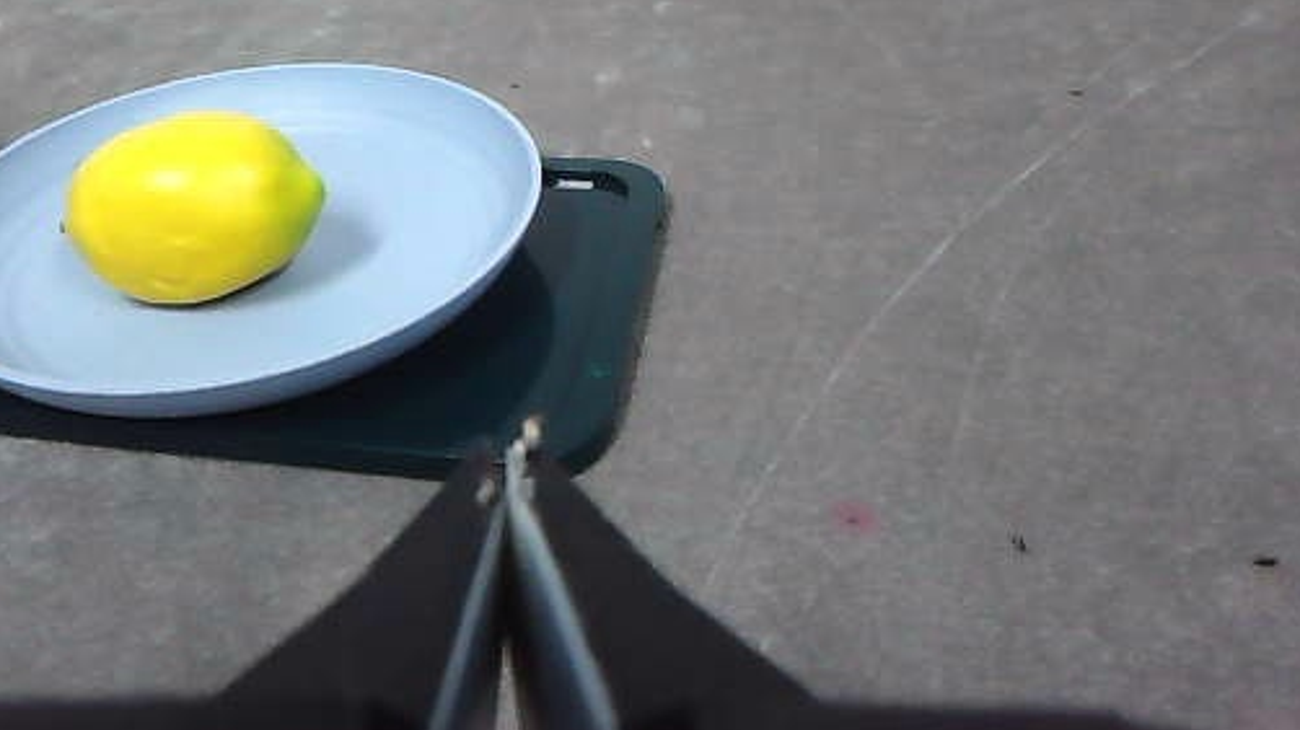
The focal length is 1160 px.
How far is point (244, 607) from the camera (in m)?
0.275
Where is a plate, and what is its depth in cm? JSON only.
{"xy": [410, 216], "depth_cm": 39.7}
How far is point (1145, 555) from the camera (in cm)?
26.8
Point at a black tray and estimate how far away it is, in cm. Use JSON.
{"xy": [578, 332], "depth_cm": 34.7}
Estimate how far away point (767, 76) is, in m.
0.493
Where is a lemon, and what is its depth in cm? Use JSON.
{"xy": [192, 205], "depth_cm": 33.7}
